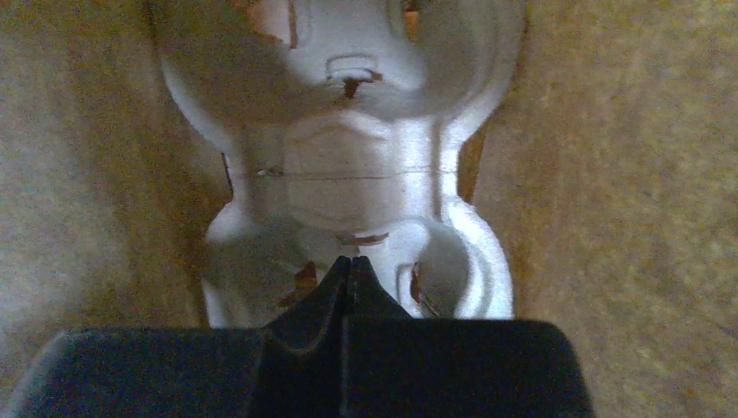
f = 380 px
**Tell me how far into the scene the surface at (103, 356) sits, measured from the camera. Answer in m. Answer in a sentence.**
In this image, the depth of the surface at (103, 356) is roughly 0.043 m.

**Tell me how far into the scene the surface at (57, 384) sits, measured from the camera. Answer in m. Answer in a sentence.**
In this image, the depth of the surface at (57, 384) is roughly 0.039 m.

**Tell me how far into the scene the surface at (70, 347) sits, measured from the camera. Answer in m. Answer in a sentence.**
In this image, the depth of the surface at (70, 347) is roughly 0.041 m.

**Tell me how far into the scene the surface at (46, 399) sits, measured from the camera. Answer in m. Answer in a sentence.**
In this image, the depth of the surface at (46, 399) is roughly 0.038 m.

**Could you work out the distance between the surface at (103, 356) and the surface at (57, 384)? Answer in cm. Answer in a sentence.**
A straight line from the surface at (103, 356) to the surface at (57, 384) would be 0.5 cm long.

